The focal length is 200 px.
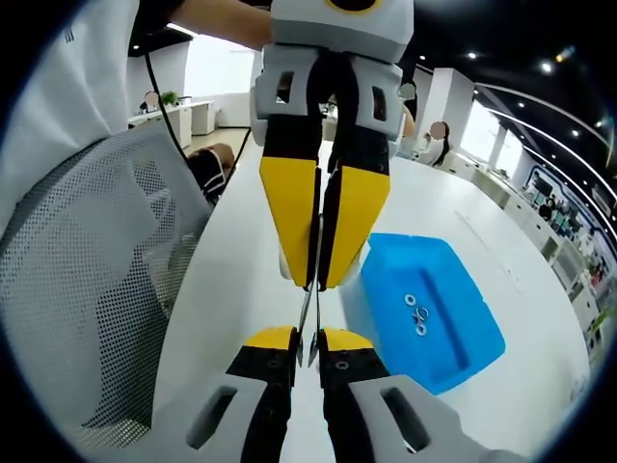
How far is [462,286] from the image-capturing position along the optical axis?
185 millimetres

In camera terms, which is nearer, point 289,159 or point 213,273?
point 289,159

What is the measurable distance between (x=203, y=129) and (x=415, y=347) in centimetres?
433.8

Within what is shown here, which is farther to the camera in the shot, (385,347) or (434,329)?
(434,329)

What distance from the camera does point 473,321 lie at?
15.6 centimetres

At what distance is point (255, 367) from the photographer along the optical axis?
64 millimetres

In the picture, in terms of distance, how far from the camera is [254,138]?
8.2 cm

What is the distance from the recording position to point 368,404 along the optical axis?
44mm

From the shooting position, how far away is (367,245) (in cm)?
27.7

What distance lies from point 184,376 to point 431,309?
0.261 metres

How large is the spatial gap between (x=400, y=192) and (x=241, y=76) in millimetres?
4456

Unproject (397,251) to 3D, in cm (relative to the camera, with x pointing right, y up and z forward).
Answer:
(10.3, -1.8, 22.5)

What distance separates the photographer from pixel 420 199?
1.512 feet

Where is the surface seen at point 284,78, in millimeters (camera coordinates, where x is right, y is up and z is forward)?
(-12, 77, 77)

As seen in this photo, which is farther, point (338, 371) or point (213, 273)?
point (213, 273)

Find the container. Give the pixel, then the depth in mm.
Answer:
[434,309], 201 mm

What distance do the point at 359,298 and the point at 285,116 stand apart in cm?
18.6

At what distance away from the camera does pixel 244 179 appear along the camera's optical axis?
1.225 feet
